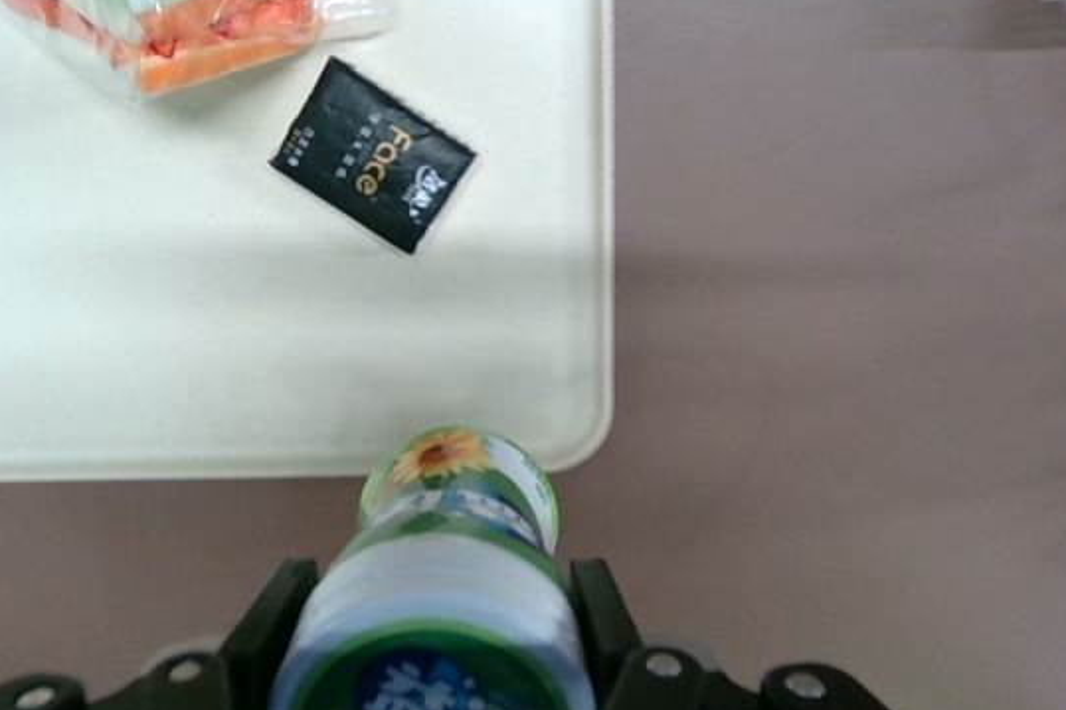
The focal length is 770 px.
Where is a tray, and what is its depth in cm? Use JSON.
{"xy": [99, 295], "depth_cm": 37.3}
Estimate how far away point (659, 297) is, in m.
0.364
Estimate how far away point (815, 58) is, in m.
0.331
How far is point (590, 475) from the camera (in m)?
0.393
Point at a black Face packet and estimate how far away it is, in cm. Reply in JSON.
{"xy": [358, 147], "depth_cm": 31.9}
